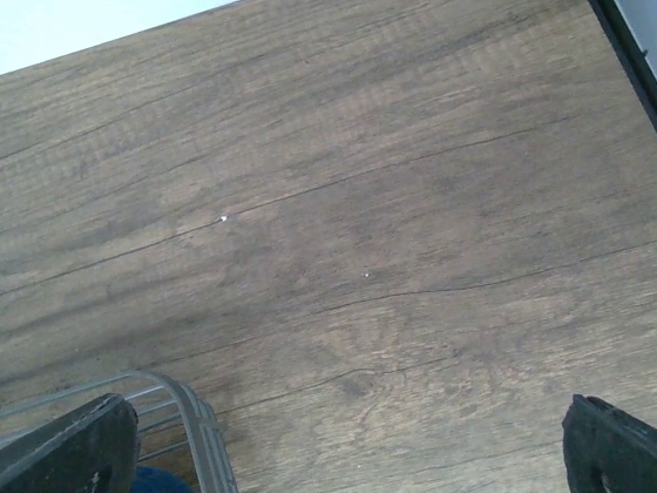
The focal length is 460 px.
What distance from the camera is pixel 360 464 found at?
0.272m

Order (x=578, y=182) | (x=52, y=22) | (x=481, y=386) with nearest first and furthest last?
(x=481, y=386) < (x=578, y=182) < (x=52, y=22)

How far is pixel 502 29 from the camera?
334 mm

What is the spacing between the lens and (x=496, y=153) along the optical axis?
1.023ft

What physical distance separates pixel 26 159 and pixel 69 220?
0.201 feet

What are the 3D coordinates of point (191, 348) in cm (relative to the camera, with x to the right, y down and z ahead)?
(-8.8, 6.6, 29.7)

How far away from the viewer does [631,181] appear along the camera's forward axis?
11.77 inches

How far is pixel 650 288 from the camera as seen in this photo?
0.924 feet

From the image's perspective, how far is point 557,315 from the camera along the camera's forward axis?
0.928 feet

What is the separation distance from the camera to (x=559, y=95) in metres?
0.318

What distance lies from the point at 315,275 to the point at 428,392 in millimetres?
103

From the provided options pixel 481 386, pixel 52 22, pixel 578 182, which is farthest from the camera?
pixel 52 22

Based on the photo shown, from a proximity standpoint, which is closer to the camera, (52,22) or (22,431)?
(22,431)

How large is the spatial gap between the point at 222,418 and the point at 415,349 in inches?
5.07

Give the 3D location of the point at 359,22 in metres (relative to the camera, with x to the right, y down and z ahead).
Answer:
(0.024, -0.167, 0.345)

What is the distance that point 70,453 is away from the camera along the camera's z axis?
0.074 metres

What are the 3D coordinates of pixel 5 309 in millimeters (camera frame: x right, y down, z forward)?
(-219, 43, 313)

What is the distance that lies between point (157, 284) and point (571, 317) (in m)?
0.270

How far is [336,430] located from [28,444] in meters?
0.230

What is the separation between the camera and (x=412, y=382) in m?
0.281

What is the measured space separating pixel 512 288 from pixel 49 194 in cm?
32.6

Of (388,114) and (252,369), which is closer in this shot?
(252,369)
